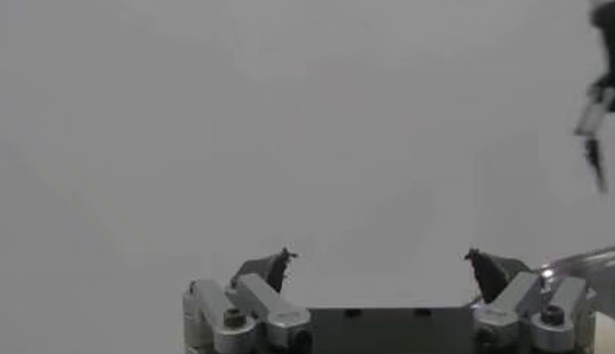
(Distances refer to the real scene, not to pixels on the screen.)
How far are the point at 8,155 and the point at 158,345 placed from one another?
1.053 feet

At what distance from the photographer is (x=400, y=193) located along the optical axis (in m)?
0.693

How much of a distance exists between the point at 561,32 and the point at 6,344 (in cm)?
92.6

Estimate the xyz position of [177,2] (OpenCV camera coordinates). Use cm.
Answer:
(-18.3, -24.7, 68.7)

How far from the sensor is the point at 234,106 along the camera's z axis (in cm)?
68.9

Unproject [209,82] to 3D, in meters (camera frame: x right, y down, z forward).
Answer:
(-0.136, -0.133, 0.688)

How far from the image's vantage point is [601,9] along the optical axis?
1.473 ft

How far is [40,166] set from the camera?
0.675 metres

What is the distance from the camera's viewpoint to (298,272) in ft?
2.243

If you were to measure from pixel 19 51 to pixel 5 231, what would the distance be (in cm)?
23.9

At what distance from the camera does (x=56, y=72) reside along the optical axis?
676mm

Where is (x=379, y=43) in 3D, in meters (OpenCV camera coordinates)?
(0.108, -0.201, 0.707)

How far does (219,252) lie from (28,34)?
15.41 inches

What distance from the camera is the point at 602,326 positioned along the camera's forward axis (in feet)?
1.290

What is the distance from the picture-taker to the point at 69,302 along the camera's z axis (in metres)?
0.675

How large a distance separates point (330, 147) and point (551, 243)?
36.5 centimetres

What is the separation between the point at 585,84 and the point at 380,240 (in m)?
0.429

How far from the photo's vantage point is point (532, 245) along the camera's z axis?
0.698m
